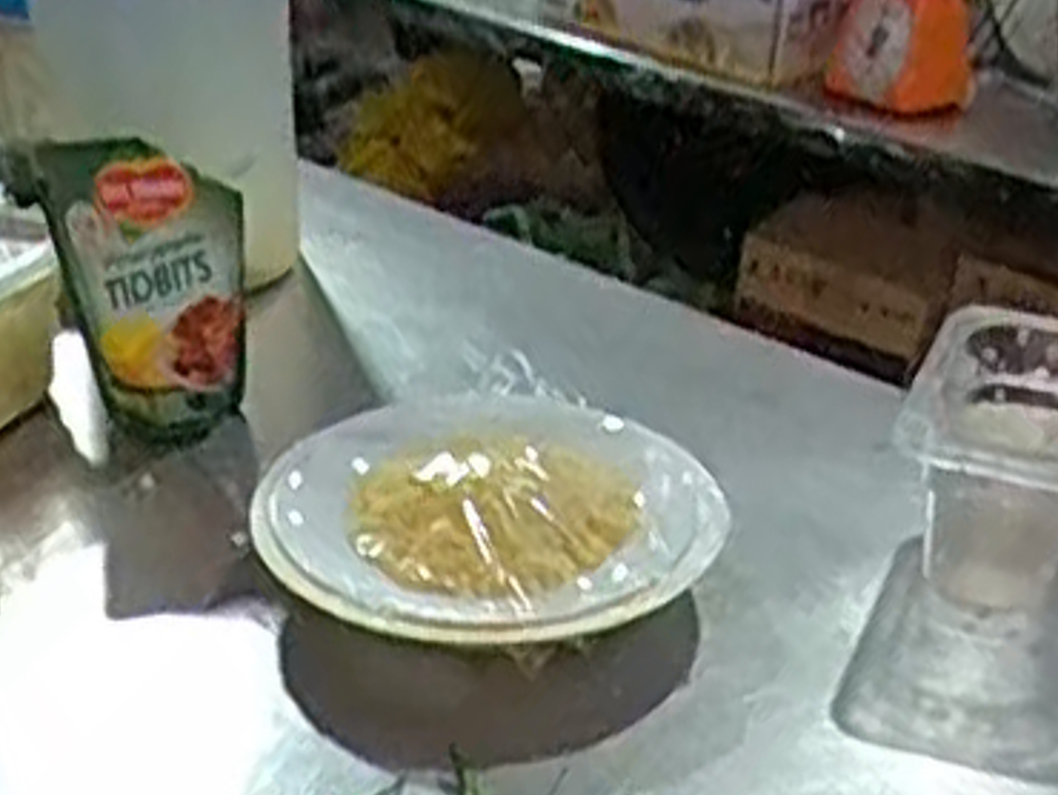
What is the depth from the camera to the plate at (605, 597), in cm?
78.0
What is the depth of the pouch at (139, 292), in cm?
86.3
